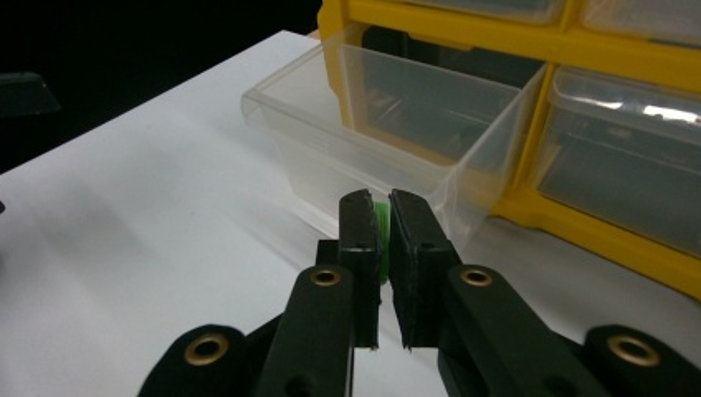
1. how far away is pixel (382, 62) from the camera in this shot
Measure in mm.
201mm
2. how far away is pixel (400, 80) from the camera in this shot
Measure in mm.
202mm
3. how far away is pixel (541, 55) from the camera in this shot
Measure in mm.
159mm
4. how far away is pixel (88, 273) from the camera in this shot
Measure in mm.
249mm
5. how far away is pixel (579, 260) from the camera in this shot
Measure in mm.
209mm
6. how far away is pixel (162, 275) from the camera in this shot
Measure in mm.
240mm
